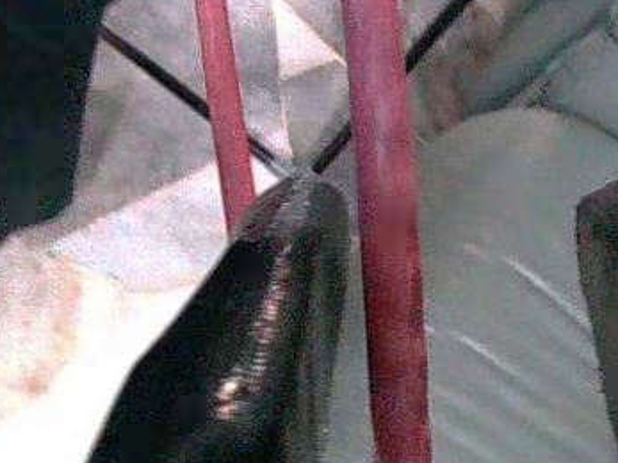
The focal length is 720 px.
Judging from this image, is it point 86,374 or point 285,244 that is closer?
point 285,244

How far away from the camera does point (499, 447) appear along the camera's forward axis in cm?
41.7

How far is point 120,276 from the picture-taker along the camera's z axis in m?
0.806

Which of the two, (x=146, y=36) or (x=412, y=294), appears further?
(x=146, y=36)

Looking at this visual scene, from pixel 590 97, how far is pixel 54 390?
578mm

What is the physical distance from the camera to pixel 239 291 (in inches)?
2.79

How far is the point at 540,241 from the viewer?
18.51 inches

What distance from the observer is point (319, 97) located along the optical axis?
3.188 feet

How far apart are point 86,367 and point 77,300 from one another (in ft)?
0.229

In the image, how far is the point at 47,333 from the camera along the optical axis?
2.518ft

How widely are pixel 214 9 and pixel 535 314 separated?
347 mm

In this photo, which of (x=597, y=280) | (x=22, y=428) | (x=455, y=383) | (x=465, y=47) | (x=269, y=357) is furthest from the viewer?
(x=465, y=47)

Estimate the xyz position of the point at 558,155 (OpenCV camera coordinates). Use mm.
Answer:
(182, -55, 502)

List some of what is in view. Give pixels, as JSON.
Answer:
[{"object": "hanger bar", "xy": [380, 186]}]

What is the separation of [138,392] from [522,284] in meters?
0.421

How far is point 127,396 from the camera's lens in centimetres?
6.5

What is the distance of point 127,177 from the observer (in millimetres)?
844

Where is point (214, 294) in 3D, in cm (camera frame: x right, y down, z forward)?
(-0.9, 0.6, 7.2)
